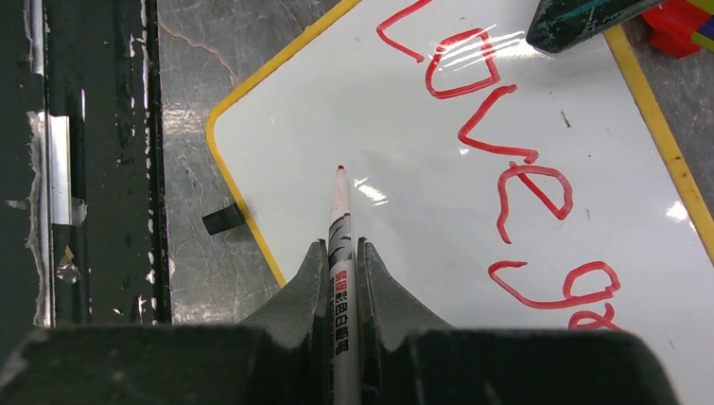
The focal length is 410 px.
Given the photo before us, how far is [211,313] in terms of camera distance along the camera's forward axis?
270 mm

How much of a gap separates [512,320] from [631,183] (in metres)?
0.079

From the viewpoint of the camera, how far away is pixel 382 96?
19.7 cm

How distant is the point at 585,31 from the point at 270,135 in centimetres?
15.8

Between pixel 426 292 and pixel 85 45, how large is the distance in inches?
10.49

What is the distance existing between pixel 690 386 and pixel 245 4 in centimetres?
32.7

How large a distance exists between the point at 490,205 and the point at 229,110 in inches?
6.15

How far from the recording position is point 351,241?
0.143 m

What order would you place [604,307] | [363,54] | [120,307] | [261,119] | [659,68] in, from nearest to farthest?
1. [604,307]
2. [363,54]
3. [261,119]
4. [120,307]
5. [659,68]

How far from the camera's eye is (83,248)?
10.10 inches

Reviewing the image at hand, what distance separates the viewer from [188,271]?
0.269 meters

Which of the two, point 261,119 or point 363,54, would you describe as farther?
point 261,119

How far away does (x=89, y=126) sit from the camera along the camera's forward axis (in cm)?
26.2

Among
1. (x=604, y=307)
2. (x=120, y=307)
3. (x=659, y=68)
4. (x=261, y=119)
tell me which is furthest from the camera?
(x=659, y=68)

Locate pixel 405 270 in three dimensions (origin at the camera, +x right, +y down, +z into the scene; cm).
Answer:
(2.5, 3.5, 21.3)

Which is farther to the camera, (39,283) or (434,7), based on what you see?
(39,283)

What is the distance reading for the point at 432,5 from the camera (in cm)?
17.8

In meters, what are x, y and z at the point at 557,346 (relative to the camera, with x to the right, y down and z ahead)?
(0.016, 0.012, 0.034)

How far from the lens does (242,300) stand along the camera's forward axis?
274 millimetres

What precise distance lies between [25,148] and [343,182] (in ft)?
0.702

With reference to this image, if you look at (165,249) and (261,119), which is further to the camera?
(165,249)

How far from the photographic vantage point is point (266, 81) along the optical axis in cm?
22.4

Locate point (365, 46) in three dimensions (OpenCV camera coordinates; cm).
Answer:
(0.4, -7.4, 19.5)
